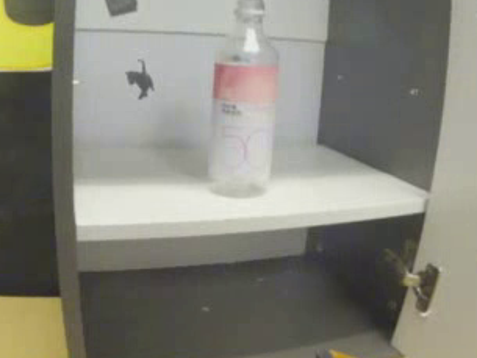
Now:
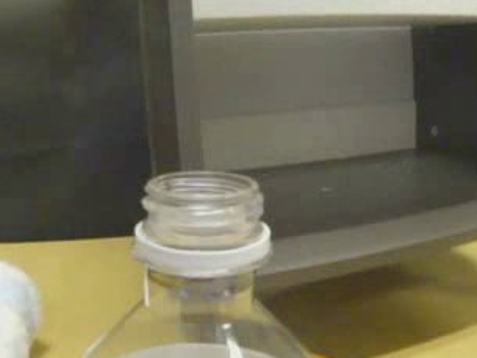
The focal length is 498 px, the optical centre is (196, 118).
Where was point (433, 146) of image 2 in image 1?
[318, 258]
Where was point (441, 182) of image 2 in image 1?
[312, 308]
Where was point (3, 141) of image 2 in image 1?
out of view
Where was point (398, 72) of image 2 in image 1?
hidden
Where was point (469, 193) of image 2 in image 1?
[331, 328]
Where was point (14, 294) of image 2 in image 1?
out of view
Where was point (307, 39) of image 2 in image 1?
hidden
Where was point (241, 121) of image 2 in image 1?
hidden
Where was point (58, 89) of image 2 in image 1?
out of view
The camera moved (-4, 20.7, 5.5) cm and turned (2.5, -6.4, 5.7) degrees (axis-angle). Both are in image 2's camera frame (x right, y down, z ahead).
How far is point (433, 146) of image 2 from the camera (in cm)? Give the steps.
Match in image 1: (318, 258)
Lens distortion: too large to triangulate
Estimated depth: about 62.1 cm
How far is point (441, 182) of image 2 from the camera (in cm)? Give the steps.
Match in image 1: (312, 308)
Lens distortion: too large to triangulate
Estimated depth: about 49.8 cm
